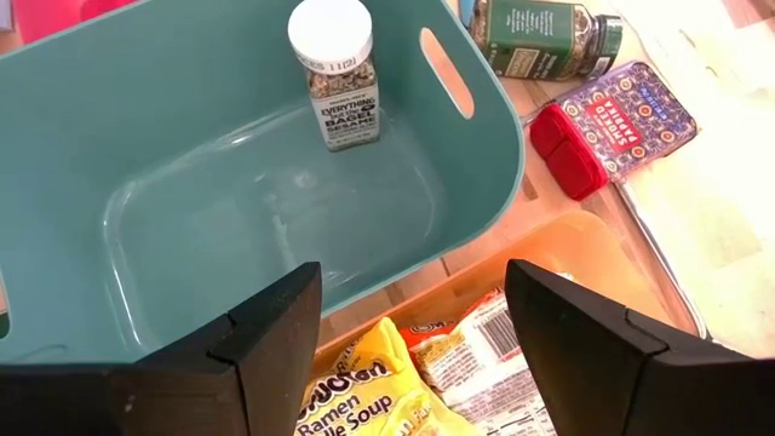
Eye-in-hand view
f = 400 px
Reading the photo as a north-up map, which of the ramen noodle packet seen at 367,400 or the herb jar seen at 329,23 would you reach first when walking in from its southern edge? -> the ramen noodle packet
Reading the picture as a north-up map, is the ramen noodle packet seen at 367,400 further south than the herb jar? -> yes
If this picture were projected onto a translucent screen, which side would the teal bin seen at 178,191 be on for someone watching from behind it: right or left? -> right
